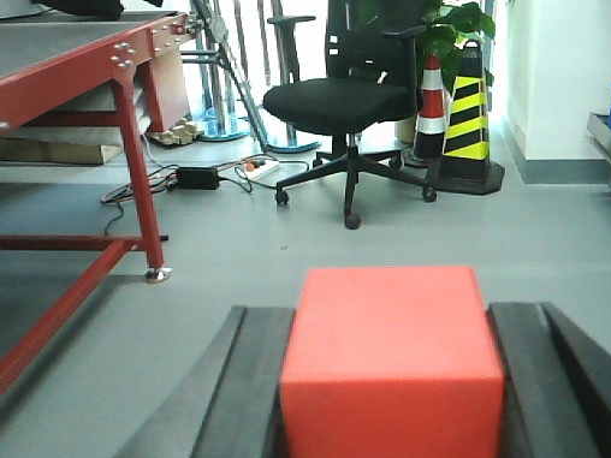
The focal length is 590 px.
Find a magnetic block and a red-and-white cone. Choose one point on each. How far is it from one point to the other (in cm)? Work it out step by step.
Magnetic block: at (391, 381), depth ~ 8.3 cm
Red-and-white cone: at (431, 123), depth ~ 269.3 cm
Offset in the image plane ~ 36.0 cm
Depth offset = 269.3 - 8.3 = 261.0 cm
Distance = sqrt(offset in the image plane**2 + depth offset**2) = sqrt(36.0**2 + 261.0**2) = 263.5 cm
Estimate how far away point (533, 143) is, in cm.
244.2
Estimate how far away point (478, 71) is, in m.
2.314
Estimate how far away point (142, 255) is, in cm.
205.2
